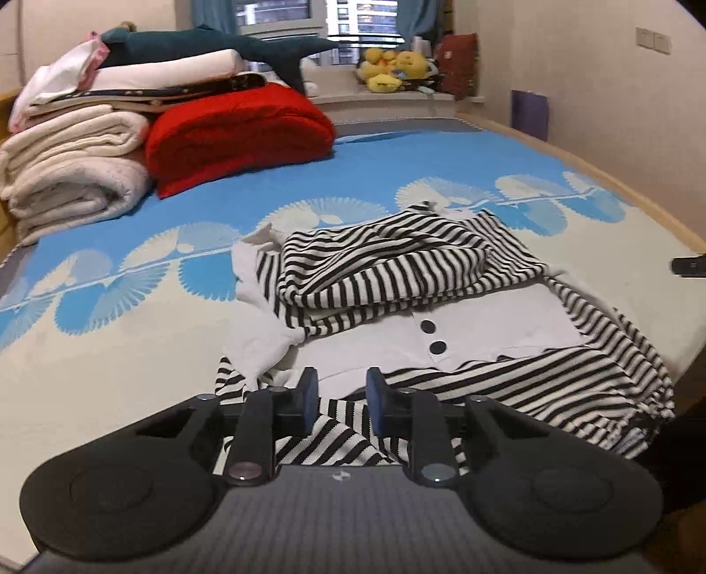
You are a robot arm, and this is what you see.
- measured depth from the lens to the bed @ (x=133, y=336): 0.417m
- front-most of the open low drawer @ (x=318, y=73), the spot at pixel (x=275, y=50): not found
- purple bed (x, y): not in the image
